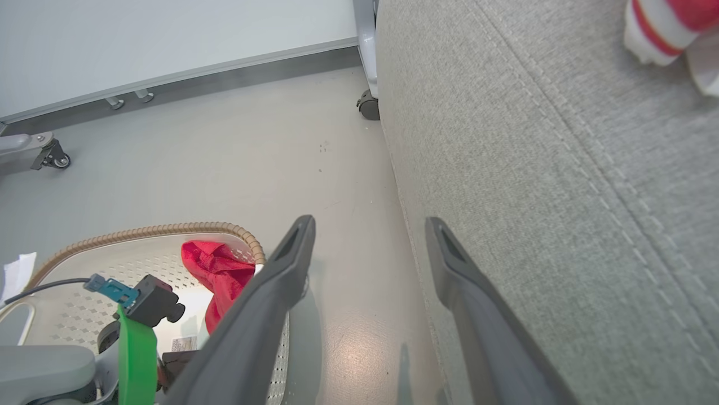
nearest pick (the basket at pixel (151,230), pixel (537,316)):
pixel (537,316)
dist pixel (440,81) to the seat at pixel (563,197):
0.106 meters
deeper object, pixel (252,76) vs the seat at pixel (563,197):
pixel (252,76)
